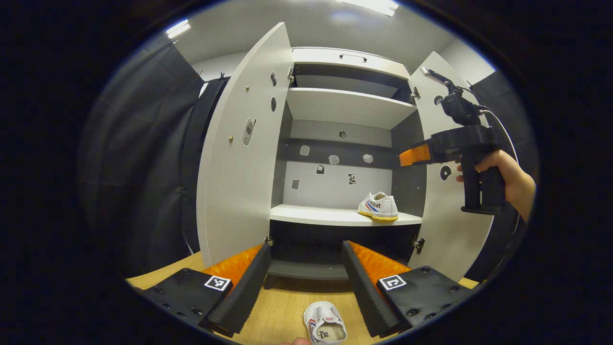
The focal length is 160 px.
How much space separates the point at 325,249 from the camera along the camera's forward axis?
56.6 centimetres

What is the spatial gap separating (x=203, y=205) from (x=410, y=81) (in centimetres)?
79.1

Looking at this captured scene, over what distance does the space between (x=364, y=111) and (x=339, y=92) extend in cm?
16.3

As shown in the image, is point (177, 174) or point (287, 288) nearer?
point (287, 288)

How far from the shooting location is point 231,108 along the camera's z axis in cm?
17.1

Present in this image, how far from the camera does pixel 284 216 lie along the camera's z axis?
1.324ft

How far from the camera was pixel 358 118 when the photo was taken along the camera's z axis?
2.093 feet

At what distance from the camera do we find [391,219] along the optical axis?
33.3 centimetres

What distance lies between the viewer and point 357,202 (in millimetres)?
682

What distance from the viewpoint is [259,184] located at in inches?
12.51

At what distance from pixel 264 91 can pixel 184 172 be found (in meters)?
0.89

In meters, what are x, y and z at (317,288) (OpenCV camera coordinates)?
(0.044, 0.470, 0.411)

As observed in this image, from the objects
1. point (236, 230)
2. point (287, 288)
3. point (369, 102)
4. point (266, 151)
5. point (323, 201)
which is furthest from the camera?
point (323, 201)

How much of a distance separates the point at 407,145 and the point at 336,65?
0.49 meters

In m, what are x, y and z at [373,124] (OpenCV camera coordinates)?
(0.339, -0.284, 0.673)

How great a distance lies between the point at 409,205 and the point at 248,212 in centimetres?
56.0

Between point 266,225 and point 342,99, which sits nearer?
point 266,225

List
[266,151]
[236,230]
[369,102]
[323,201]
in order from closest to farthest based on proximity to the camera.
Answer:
[236,230]
[266,151]
[369,102]
[323,201]

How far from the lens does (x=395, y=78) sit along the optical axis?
1.500 feet

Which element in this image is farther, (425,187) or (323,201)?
(323,201)

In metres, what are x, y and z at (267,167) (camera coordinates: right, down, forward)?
(-0.093, -0.021, 0.367)

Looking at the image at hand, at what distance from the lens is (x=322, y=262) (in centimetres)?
44.8

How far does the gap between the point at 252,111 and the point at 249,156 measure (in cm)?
9.2
